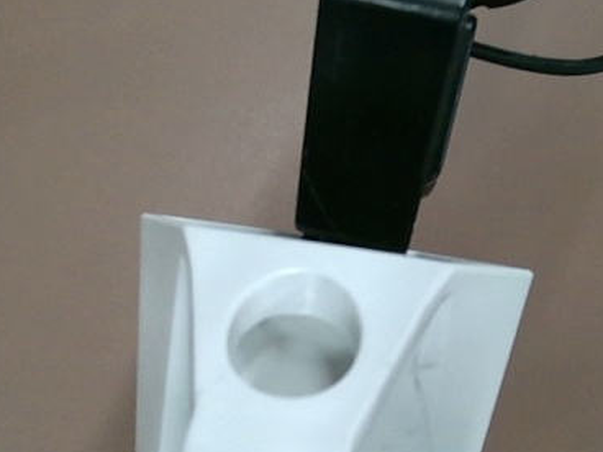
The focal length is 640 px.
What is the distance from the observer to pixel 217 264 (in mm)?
108

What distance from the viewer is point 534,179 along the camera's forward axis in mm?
626

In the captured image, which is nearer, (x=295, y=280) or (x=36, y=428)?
(x=295, y=280)

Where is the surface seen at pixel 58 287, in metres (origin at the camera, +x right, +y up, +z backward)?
(-0.195, -0.050, -0.519)

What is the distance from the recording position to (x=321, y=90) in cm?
12.7

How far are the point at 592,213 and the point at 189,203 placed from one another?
1.291 feet

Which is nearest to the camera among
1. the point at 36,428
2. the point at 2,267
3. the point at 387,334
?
the point at 387,334

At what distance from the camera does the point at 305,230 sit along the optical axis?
14.2 centimetres

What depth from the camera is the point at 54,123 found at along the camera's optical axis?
0.563 metres

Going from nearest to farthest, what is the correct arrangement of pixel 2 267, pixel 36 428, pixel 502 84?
pixel 36 428 < pixel 2 267 < pixel 502 84

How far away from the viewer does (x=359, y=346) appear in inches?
4.16

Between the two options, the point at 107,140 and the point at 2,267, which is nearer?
the point at 2,267

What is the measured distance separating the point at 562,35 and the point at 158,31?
41.8 cm

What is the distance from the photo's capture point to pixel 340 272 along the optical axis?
0.110 metres

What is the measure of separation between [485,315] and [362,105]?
0.048 meters

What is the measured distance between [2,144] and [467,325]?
1.705ft

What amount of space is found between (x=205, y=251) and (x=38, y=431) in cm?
44.2

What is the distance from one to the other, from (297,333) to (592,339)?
555mm

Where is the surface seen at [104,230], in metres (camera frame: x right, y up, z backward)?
(-0.163, -0.005, -0.540)

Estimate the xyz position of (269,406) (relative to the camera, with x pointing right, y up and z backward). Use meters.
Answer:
(-0.005, -0.028, -0.096)

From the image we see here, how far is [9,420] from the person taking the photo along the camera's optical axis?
1.576 feet

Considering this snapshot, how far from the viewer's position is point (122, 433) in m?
0.489

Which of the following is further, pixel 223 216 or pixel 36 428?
pixel 223 216
